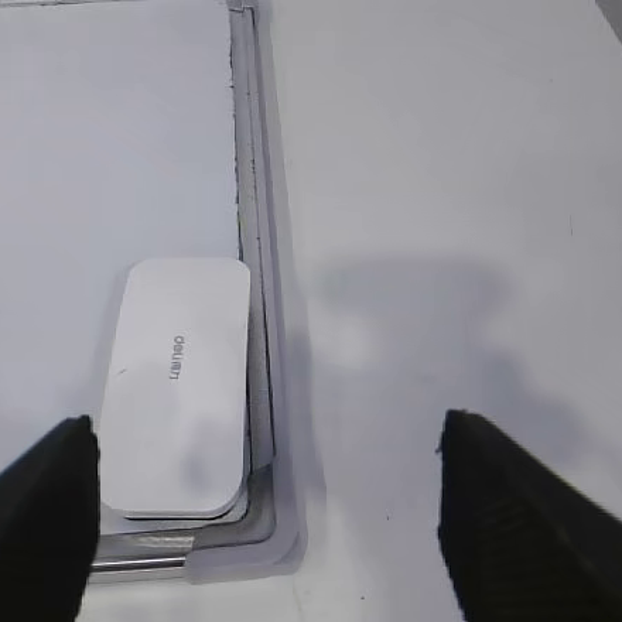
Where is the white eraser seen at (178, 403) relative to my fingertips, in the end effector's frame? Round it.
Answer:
Left: 4cm, down: 9cm, forward: 16cm.
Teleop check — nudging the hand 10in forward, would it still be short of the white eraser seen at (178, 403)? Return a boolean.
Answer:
False
